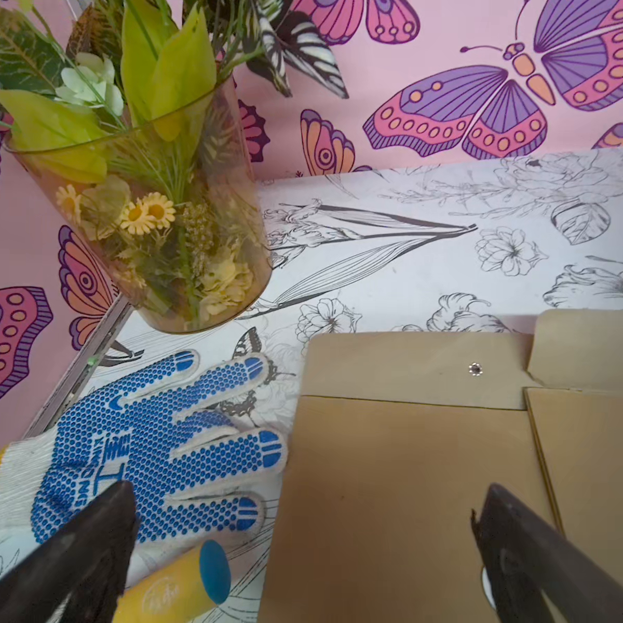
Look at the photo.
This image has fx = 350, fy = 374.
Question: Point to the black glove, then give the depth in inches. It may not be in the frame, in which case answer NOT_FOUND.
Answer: NOT_FOUND

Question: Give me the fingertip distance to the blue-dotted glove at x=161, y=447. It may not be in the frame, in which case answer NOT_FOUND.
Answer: It measures 7.1 in.

